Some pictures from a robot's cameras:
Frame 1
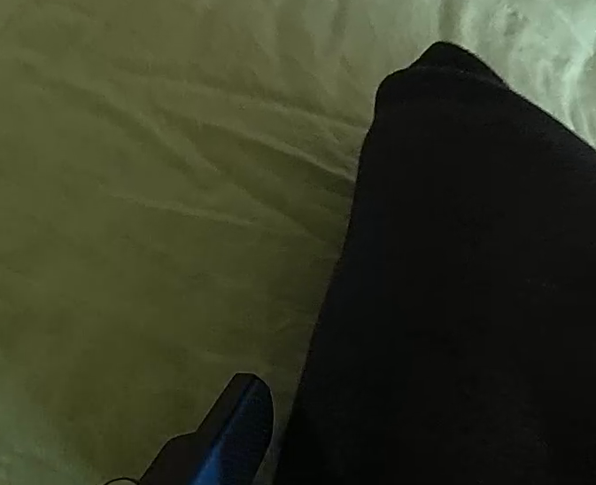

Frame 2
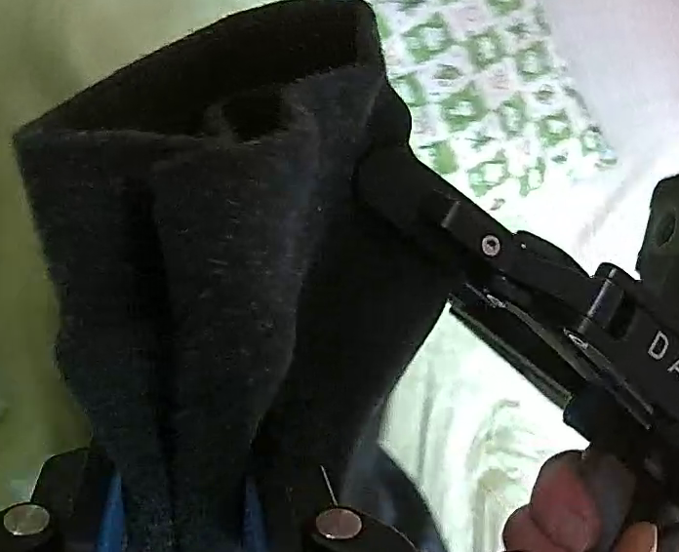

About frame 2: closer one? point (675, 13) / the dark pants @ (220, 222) I'd say the dark pants @ (220, 222).
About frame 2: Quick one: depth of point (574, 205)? Its depth is about 62.7 centimetres.
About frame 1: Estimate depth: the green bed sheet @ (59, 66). Approximately 14.8 centimetres.
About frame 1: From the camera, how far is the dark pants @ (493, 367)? It's about 10.9 centimetres away.
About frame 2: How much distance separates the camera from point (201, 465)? Maybe 9.0 centimetres.
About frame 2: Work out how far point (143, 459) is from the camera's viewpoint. That's 8.8 centimetres.
